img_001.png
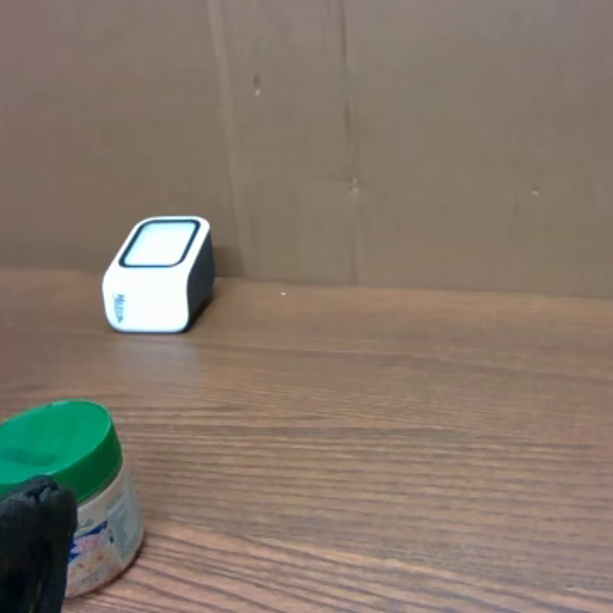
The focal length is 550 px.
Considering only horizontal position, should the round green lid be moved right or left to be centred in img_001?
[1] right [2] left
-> [1] right
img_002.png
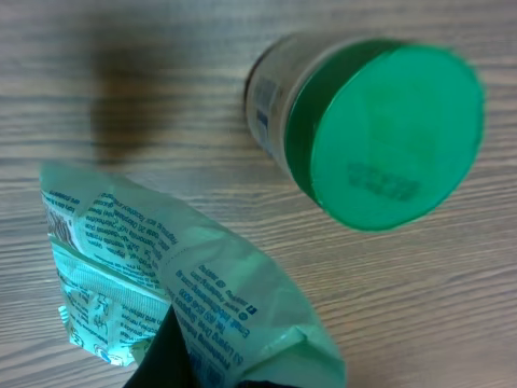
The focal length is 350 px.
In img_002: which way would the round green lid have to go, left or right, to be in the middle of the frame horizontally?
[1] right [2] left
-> [2] left
